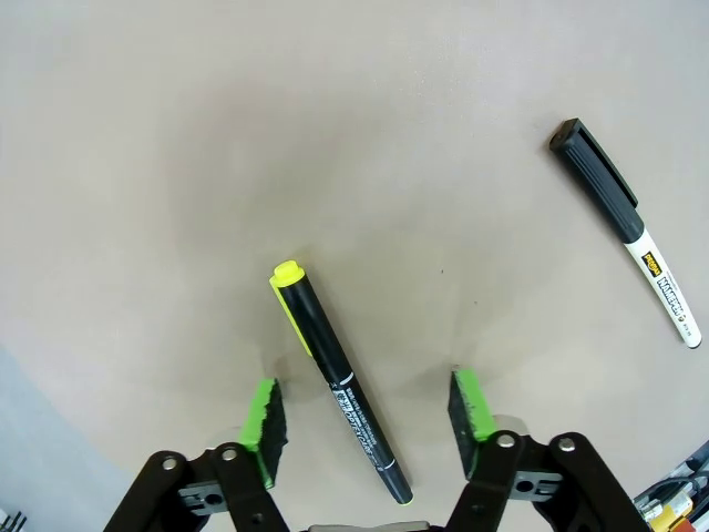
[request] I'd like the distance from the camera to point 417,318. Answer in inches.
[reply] 5.7in
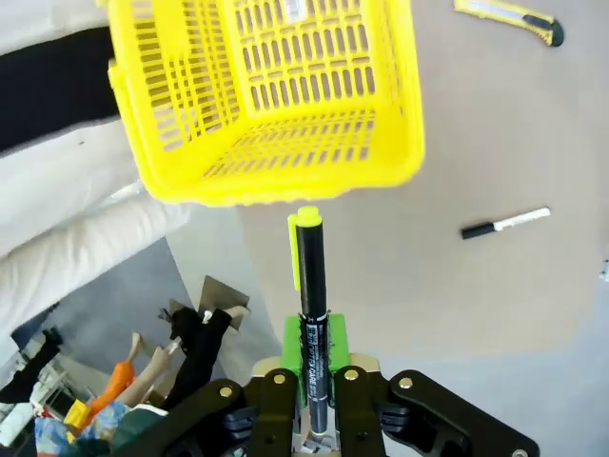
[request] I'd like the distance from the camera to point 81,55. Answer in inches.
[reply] 12.4in
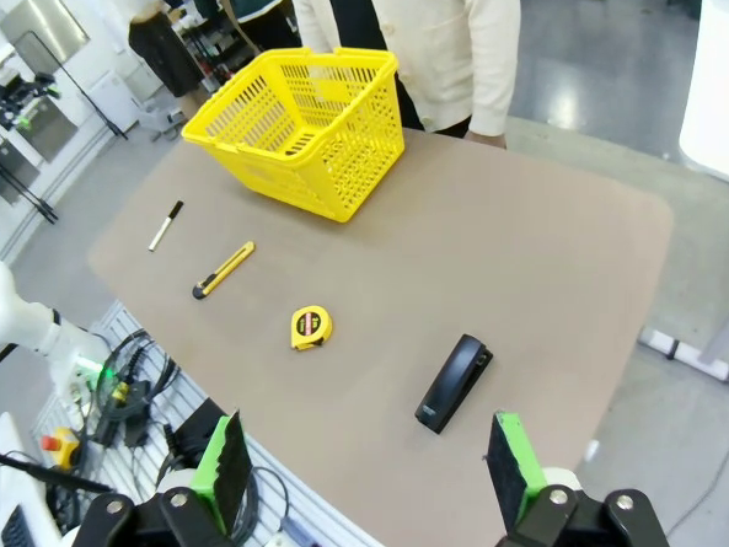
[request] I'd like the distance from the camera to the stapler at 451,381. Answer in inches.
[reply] 19.1in
